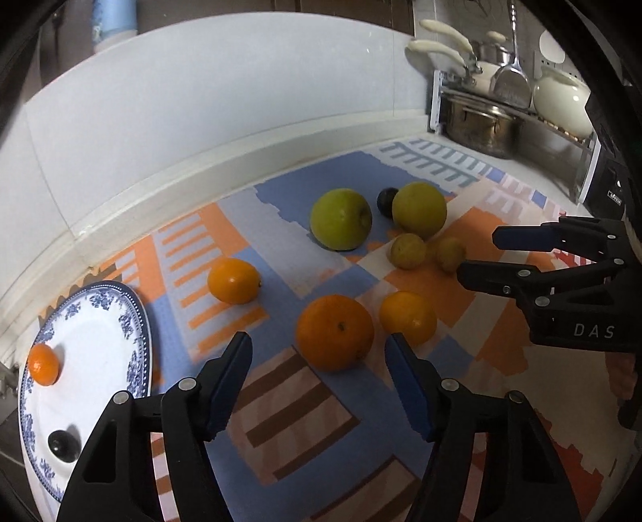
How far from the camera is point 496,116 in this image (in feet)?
1.058

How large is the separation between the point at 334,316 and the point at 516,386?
12.7 cm

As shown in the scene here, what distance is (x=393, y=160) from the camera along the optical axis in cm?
33.7

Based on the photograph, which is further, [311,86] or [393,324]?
[311,86]

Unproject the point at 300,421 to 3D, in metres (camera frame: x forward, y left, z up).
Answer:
(0.111, 0.009, -0.077)

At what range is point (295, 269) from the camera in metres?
0.188

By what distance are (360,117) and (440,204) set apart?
28.8 cm

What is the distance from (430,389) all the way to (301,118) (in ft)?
1.205

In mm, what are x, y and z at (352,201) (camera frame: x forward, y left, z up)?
(176, -26, 53)

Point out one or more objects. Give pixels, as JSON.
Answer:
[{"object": "plate", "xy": [104, 345]}]

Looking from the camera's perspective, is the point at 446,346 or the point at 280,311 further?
the point at 280,311

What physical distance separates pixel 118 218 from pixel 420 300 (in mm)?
316

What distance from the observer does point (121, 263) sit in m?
0.207

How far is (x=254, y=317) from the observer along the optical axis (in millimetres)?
159

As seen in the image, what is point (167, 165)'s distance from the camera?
238 mm

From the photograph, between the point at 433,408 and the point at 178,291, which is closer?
the point at 433,408

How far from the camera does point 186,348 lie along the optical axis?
0.469 ft

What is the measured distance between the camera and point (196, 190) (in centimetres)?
26.8
